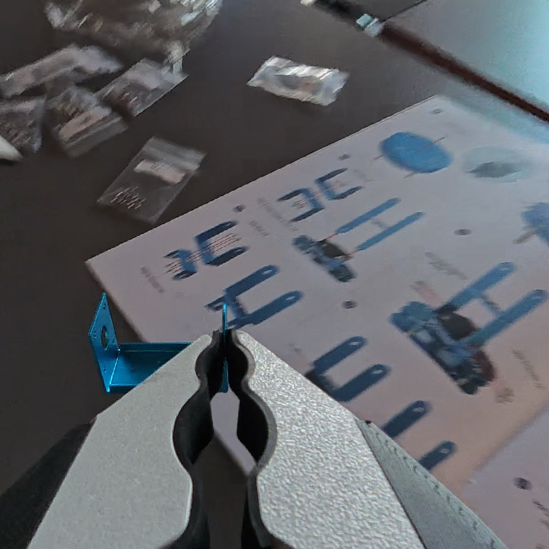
When you look at this photo, can you tell me which of the two, the printed sheet at (421, 279) or pixel (3, 133), is positioned farther away from the camera that took it? Return JSON.
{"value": "pixel (3, 133)"}

From where this photo was taken, how far away is pixel (341, 318), in m? Return JSON.
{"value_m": 0.231}

what depth is the blue bracket at (127, 358) at
In m, please. Return JSON.
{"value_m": 0.156}

Tell me if pixel (528, 354) is beyond 0.51 m from the camera. Return JSON.
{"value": false}

For this image, is pixel (313, 242) less than 0.1 m away from the camera? Return JSON.
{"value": false}

Between pixel (370, 218) and pixel (70, 1), which is further from where the shot was taken? Return JSON.
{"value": "pixel (70, 1)"}

What depth does the camera see pixel (102, 169) at, in m? Return JSON.
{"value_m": 0.299}

How much is the distance from the printed sheet at (421, 279) to the blue bracket at (127, 358), in m? Return JSON.
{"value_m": 0.161}

